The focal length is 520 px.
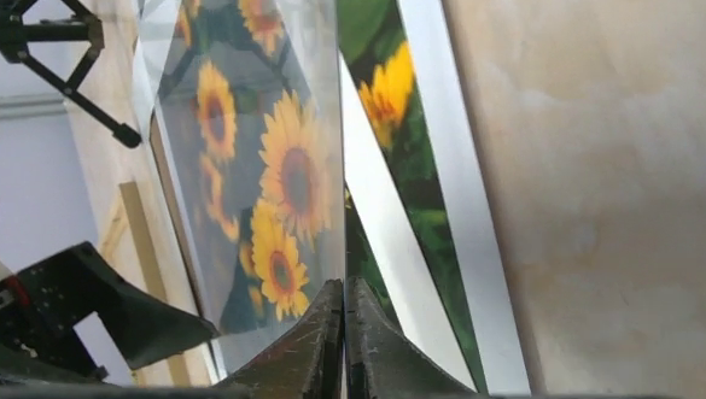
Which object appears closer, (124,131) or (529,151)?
(529,151)

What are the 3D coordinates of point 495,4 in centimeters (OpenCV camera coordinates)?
(3.3, -4.5, 12.0)

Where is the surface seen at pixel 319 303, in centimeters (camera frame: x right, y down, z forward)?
(-0.8, 2.4, 12.1)

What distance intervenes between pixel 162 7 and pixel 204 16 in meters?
0.075

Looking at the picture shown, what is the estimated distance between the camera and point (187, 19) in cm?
29.4

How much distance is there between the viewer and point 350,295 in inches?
5.09

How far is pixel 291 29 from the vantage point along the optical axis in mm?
198

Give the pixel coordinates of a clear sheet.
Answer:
(258,142)

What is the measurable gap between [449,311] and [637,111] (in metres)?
0.077

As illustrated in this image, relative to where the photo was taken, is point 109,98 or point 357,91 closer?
point 357,91

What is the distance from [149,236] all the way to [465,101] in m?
0.441

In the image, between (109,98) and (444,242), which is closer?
(444,242)

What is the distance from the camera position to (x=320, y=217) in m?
0.205

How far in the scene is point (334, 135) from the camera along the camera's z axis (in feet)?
0.608

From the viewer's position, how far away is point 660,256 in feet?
0.323

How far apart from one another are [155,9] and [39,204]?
0.685m

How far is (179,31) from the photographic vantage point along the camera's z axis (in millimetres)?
308

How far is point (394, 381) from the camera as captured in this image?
0.078 metres
